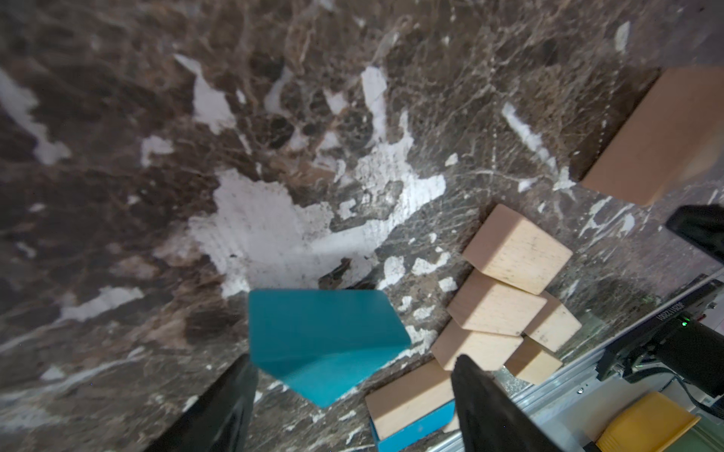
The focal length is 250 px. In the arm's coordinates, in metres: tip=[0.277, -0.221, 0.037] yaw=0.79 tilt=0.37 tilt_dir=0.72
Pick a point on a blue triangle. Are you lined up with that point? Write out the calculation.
Blue triangle: at (325, 333)
Going straight down, the gripper lands at: (354, 369)
Gap right in the picture ~ -0.009 m
Gap up in the picture ~ 0.019 m
Picture right, in the arm's axes = (cos(yaw), sin(yaw)) = (cos(0.79), sin(0.79)) = (0.704, 0.710)
Picture up, in the arm's axes = (-sin(yaw), cos(yaw)) = (-0.710, 0.704)
Move = gap right * picture right + gap up * picture up = -0.009 * (0.704, 0.710) + 0.019 * (-0.710, 0.704) = (-0.020, 0.007) m
New position = tip + move = (0.277, -0.221) + (-0.020, 0.007) = (0.257, -0.214) m
Distance to move = sqrt((-0.020)**2 + 0.007**2) = 0.021 m
Lined up (within 0.02 m)? 0.021 >= 0.02, so no
